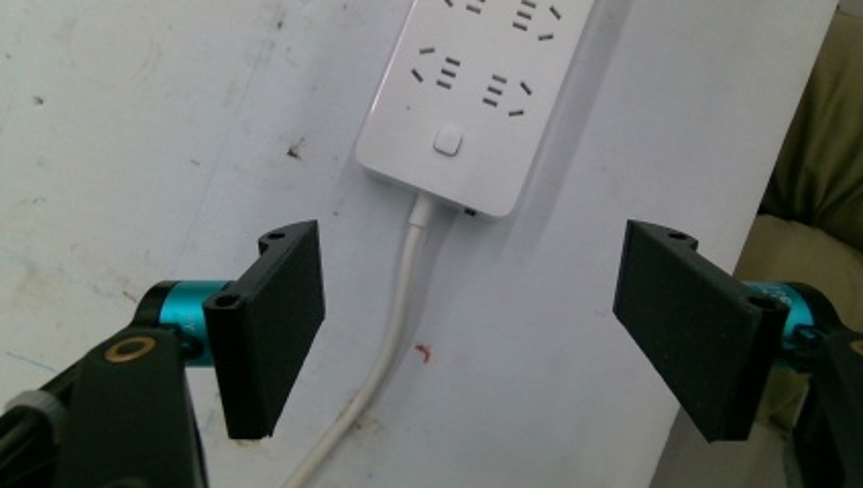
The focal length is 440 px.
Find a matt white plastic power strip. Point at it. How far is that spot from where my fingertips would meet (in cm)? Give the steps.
Where the fingertips would meet: pixel (471, 251), depth ≈ 11.2 cm
Matt white plastic power strip: pixel (454, 127), depth ≈ 22.4 cm
Forward = object depth − fingertip depth = 22.4 − 11.2 = 11.2 cm
Right of the fingertips ≈ 0.2 cm
Down from the fingertips ≈ -6.1 cm
Distance = √(forward² + right² + down²) = √(11.2² + 0.2² + (-6.1)²) = 12.8 cm
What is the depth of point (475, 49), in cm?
22.4
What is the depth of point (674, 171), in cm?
25.0
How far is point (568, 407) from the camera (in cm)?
24.8
